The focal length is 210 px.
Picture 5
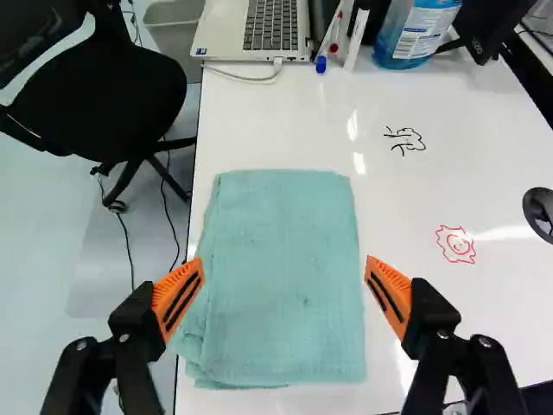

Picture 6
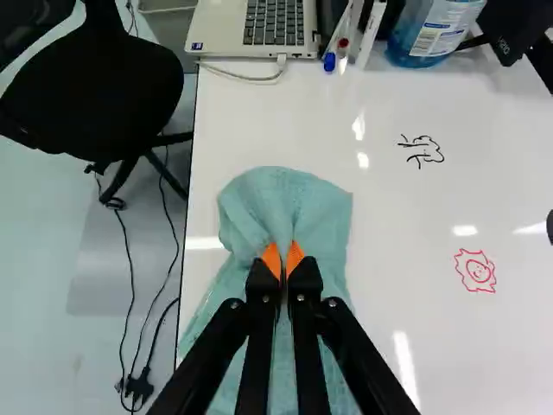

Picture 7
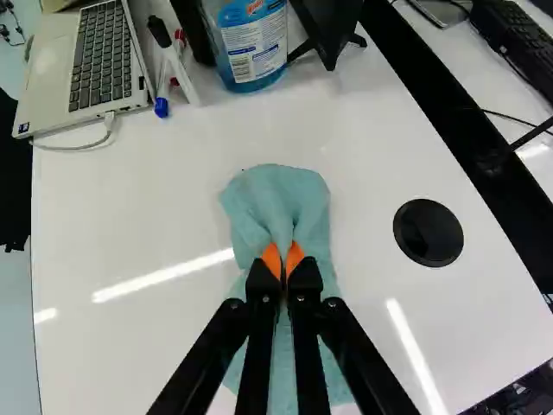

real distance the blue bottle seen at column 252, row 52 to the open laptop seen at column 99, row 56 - 29.4 cm
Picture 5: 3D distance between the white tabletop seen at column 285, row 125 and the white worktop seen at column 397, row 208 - 20.9 cm
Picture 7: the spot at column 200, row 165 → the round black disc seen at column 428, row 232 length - 32.3 cm
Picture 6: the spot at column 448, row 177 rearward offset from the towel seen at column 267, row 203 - 7.8 cm
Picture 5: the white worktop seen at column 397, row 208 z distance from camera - 28.0 cm
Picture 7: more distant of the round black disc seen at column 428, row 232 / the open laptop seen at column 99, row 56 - The open laptop
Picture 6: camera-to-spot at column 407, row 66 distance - 34.1 cm
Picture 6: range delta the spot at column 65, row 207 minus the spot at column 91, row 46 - 48.0 cm
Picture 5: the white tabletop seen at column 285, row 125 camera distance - 33.1 cm
